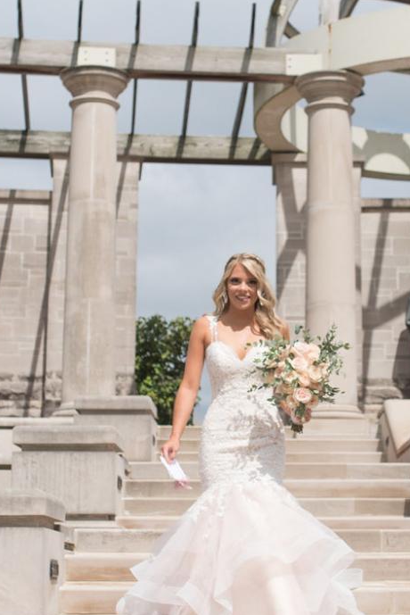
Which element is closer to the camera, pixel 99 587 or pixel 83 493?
pixel 99 587

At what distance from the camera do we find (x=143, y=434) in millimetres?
15326

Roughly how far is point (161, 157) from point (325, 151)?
20.9ft

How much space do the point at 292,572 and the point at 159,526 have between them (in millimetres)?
4547

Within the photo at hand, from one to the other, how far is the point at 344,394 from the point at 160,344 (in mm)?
20750

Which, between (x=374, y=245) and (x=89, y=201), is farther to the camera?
(x=374, y=245)

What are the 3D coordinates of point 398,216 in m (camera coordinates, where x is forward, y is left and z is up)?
(27.36, -4.00, 1.87)

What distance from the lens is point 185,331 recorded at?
40821 millimetres

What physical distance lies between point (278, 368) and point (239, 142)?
18.8 meters

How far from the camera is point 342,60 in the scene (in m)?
21.3

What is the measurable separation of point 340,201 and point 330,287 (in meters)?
1.41

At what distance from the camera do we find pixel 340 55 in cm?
2133

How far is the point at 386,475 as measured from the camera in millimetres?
14866

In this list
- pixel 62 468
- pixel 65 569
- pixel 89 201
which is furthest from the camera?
pixel 89 201

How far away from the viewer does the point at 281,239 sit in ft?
87.3

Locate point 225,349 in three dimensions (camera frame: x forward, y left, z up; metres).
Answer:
(8.65, -0.13, -0.27)

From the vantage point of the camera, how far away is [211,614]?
770 centimetres

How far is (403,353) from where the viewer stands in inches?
1057

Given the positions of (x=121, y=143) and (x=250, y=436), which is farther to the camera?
(x=121, y=143)

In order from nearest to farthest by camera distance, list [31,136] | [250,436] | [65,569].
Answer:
[250,436], [65,569], [31,136]

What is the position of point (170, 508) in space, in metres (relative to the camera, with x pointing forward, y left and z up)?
(13.26, 0.33, -1.95)

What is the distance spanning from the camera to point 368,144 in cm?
2771

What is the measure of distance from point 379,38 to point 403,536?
452 inches
